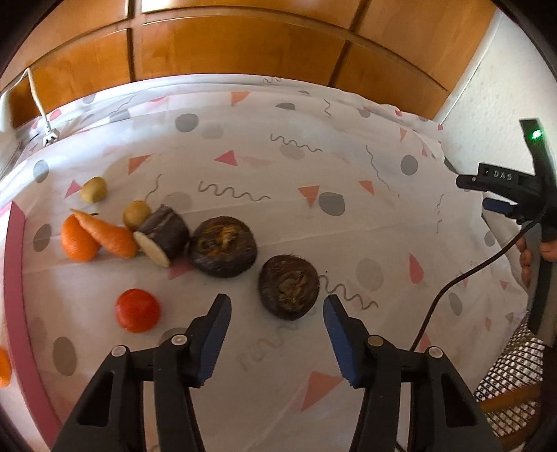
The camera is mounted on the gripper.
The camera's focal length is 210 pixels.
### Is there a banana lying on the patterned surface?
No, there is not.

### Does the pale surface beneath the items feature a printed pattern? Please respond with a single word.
Yes

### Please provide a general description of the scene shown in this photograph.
Several small items resembling fruit and vegetables, in orange, red, yellowish and dark tones, rest on a pale surface patterned with triangles, dots and squiggles. Black gripper fingers extend into the view from the bottom edge, and another dark mechanical device with a cable is visible at the right. Wooden panelling runs along the background.

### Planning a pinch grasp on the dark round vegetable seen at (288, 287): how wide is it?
~0.04 metres

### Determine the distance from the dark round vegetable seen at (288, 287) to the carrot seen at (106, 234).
~0.13 metres

